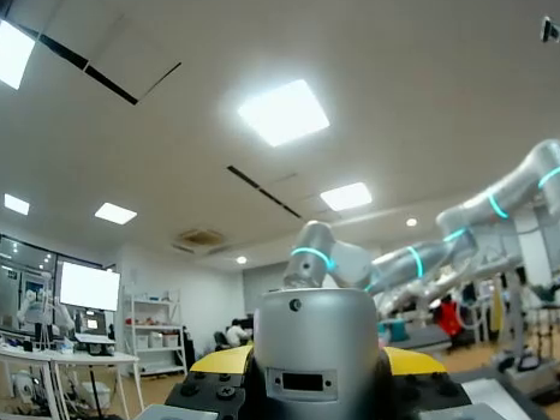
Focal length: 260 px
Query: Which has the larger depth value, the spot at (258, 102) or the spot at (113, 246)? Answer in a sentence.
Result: The spot at (113, 246) is deeper.
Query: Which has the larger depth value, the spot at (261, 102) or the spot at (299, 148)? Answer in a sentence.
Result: The spot at (299, 148) is deeper.
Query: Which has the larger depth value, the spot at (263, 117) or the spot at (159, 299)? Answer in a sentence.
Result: The spot at (159, 299) is deeper.
